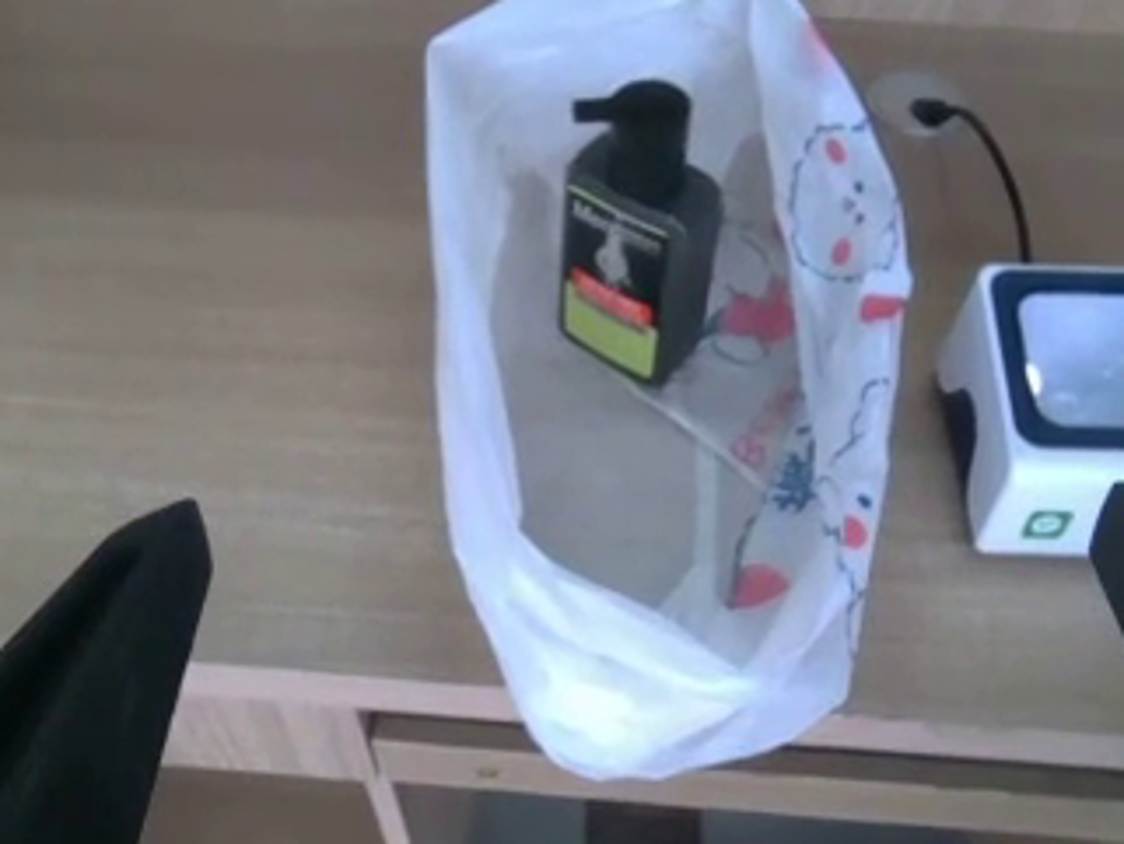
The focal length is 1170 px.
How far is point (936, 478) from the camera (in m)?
0.50
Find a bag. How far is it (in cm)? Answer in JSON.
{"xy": [646, 453], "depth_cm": 49.9}
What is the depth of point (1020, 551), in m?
0.47
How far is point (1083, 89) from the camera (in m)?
0.64
